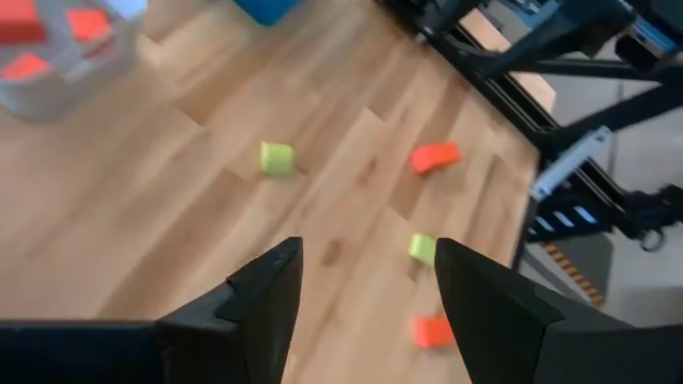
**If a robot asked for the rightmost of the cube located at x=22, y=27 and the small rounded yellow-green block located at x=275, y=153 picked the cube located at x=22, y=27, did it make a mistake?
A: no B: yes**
B

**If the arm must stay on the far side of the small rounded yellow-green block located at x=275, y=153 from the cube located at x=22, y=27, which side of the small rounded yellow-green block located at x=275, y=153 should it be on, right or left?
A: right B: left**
A

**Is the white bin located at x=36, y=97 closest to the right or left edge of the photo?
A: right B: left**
B

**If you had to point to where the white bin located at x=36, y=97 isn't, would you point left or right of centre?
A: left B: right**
B

